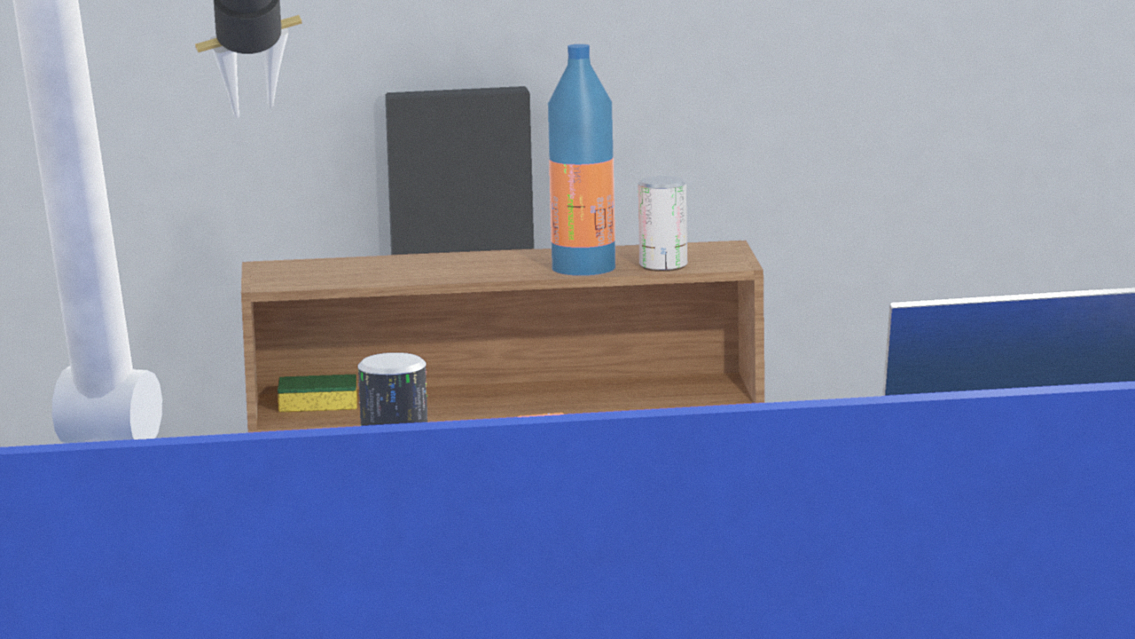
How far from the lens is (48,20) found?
313.1 cm

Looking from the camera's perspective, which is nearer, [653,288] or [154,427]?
[154,427]

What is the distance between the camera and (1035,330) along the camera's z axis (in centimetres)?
321.9

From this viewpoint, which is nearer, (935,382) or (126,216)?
(935,382)

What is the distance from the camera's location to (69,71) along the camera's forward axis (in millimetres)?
3157

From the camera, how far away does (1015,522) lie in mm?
2726

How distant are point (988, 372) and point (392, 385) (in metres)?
0.580

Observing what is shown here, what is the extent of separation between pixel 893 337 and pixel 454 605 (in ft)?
2.213

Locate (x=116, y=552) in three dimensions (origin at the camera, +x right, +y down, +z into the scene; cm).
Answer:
(-34.3, 17.7, 264.1)

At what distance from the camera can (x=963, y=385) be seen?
3.238m

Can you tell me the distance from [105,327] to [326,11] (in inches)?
133.48

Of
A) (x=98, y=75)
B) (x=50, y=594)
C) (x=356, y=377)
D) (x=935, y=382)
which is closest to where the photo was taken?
(x=50, y=594)

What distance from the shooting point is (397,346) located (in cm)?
492.8

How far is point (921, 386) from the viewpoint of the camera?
323.1 centimetres

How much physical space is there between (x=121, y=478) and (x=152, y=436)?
0.710 meters

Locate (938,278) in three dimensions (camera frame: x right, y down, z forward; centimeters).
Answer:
(73.1, -8.1, 683.5)

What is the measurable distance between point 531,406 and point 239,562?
7.188ft

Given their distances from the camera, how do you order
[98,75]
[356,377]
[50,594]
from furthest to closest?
1. [98,75]
2. [356,377]
3. [50,594]

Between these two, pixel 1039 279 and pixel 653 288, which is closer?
pixel 653 288

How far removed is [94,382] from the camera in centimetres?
328.5

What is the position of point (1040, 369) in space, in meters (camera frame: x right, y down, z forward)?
(0.442, 0.047, 3.242)

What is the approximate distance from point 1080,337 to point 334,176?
3587mm

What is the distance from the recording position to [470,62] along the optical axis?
665.0 centimetres
